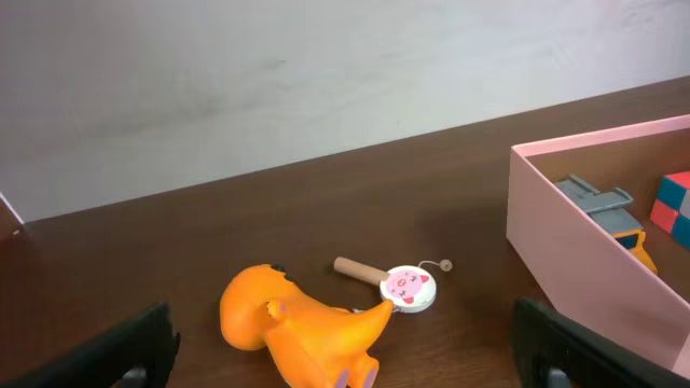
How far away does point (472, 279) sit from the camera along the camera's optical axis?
0.322 m

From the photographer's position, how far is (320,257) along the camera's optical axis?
0.390m

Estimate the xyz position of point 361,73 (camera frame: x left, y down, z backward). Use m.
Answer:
(-0.025, -0.198, -0.569)

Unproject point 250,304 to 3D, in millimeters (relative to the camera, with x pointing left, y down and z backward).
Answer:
(73, 84, -269)

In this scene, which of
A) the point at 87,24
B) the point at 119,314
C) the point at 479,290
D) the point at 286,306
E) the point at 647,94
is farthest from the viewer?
the point at 647,94

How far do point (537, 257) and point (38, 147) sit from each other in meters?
0.734

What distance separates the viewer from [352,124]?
0.606 metres

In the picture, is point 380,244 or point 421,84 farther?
point 421,84

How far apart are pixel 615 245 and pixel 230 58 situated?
0.534 metres

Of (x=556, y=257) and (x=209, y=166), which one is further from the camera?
(x=209, y=166)

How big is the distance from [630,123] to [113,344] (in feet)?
2.201

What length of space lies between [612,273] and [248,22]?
1.746ft

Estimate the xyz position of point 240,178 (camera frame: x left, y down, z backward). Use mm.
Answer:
(184, -30, -614)

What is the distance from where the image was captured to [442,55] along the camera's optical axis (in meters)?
0.568

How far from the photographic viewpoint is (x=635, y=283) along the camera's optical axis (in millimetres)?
182

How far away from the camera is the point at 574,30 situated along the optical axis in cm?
57.0

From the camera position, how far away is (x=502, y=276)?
0.318 m

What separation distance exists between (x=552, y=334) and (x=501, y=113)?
623 millimetres

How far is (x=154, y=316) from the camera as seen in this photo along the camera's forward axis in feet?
0.279

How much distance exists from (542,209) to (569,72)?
18.37 inches

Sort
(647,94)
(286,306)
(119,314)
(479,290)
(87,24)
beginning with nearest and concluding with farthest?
1. (286,306)
2. (479,290)
3. (119,314)
4. (87,24)
5. (647,94)

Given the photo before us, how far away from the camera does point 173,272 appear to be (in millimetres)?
418

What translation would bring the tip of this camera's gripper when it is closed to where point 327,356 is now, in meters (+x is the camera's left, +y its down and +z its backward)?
(0.011, 0.069, -0.128)

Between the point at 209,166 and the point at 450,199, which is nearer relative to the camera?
the point at 450,199

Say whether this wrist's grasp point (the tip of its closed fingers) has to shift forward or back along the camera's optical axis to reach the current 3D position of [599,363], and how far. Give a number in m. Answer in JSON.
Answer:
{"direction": "back", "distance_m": 0.032}

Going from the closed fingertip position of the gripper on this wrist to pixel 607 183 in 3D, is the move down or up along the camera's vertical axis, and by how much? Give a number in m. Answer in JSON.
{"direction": "up", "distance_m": 0.044}

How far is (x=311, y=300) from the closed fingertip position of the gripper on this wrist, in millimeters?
192
